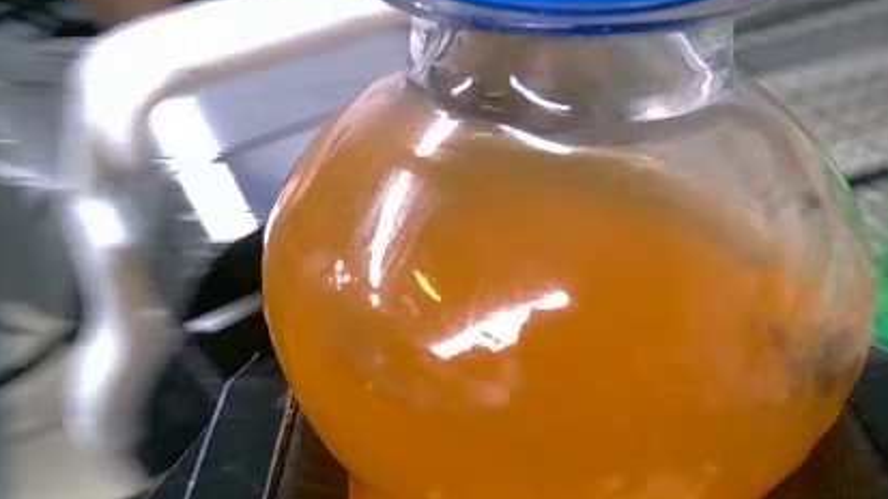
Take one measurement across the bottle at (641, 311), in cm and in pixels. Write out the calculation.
Physical size ≈ 5.0 cm
Opposite edges: (267, 311), (871, 311)
Size in pixels = 871 − 267 = 604 px
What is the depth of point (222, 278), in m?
0.097
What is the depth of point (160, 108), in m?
0.089
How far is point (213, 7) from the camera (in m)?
0.096
